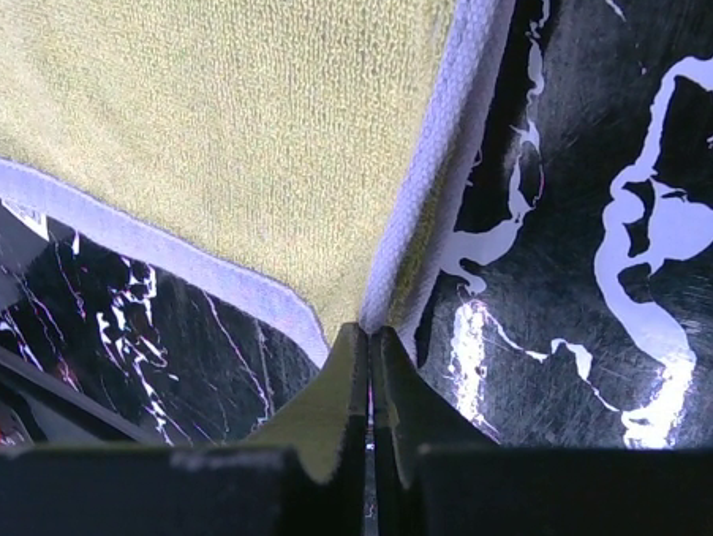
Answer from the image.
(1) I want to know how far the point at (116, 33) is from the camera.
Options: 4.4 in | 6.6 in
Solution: 6.6 in
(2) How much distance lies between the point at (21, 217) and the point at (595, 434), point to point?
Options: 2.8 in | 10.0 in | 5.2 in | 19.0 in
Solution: 10.0 in
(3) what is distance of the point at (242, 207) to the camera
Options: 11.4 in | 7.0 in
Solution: 7.0 in
